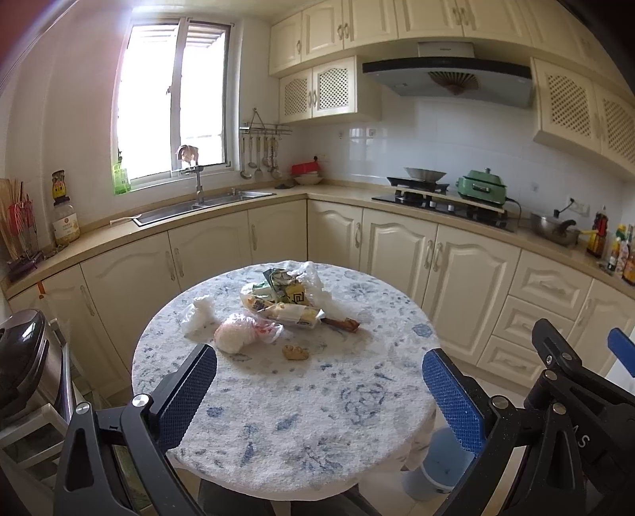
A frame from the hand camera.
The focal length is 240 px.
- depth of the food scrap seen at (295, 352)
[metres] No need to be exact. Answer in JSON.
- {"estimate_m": 0.37}
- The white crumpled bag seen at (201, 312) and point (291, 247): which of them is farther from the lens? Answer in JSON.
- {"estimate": "point (291, 247)"}
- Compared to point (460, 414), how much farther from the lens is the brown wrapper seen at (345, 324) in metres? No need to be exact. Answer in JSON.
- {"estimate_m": 0.35}
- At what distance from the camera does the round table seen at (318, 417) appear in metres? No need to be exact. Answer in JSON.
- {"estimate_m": 0.27}
